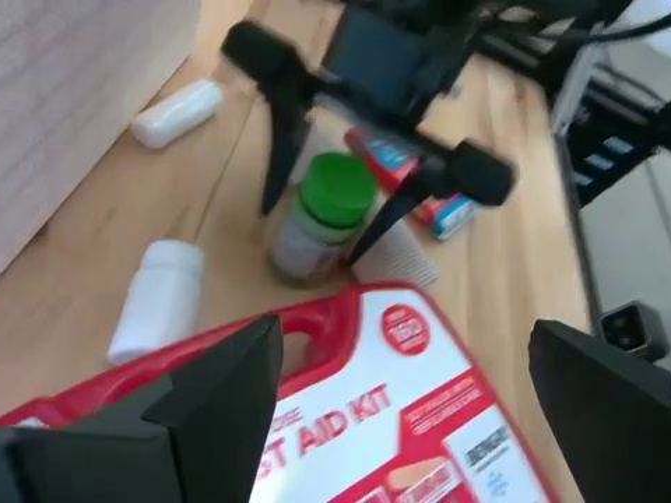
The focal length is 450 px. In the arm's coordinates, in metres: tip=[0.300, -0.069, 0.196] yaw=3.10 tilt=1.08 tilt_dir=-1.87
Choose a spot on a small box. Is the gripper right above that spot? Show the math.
Small box: pixel (443, 215)
Going straight down, the gripper lands at: (228, 495)
Error right in the image ≈ 0.190 m
Error up in the image ≈ 0.307 m
Image right, in the arm's axes = (cos(yaw), sin(yaw)) = (cos(3.10), sin(3.10)) = (-0.999, 0.042)
Image up, in the arm's axes = (-sin(yaw), cos(yaw)) = (-0.042, -0.999)
Move = error right * image right + error up * image up = 0.190 * (-0.999, 0.042) + 0.307 * (-0.042, -0.999) = (-0.203, -0.299) m
Target = tip + move = (0.300, -0.069) + (-0.203, -0.299) = (0.097, -0.368) m
Length of the move = sqrt((-0.203)^2 + (-0.299)^2) = 0.361 m
Lined up (within 0.02 m)? 0.361 >= 0.02, so no
